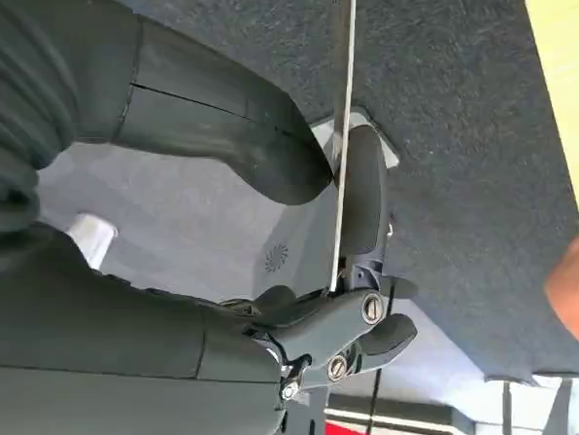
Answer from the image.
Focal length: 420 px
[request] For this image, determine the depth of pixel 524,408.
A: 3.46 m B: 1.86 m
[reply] A
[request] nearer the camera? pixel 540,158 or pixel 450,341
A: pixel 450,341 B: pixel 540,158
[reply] B
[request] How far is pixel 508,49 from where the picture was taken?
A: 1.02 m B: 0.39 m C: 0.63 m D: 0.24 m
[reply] A
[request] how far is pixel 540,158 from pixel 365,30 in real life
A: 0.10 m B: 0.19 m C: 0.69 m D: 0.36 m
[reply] C
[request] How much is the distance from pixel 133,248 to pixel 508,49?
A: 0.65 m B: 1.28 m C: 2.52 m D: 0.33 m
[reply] C
